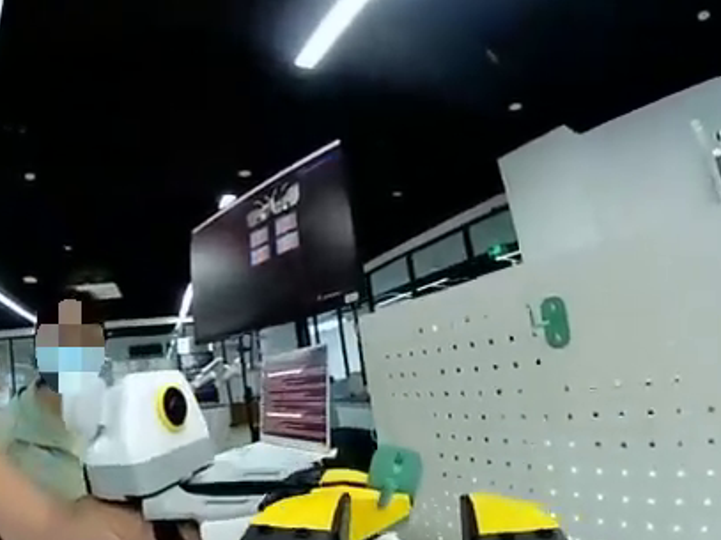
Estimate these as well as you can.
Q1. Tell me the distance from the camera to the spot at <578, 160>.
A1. Roughly 97.8 inches from the viewpoint.

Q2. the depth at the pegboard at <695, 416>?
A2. I'd say 6.8 inches.

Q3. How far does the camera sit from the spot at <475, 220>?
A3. The depth is 159.1 inches.

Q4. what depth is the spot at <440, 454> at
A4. Roughly 15.9 inches from the viewpoint.

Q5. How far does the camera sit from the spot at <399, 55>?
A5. Approximately 82.3 inches.

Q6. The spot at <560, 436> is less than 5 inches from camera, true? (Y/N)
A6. N

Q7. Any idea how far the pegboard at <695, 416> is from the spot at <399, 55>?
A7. Best guess: 95.0 inches.

